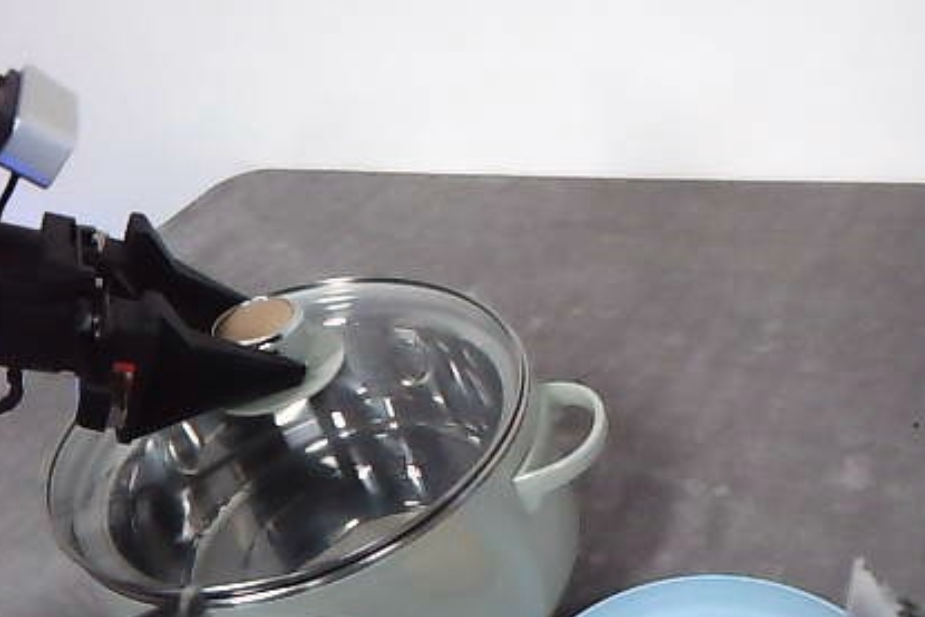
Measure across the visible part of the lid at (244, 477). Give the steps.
True span: about 22.5 cm
Opposite edges: (94, 576), (493, 314)
Span in the image = sqrt((493 - 94)^2 + (576 - 314)^2) = 477 px
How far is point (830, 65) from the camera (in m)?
0.757
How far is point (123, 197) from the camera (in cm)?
120.7
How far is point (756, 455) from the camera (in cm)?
59.8
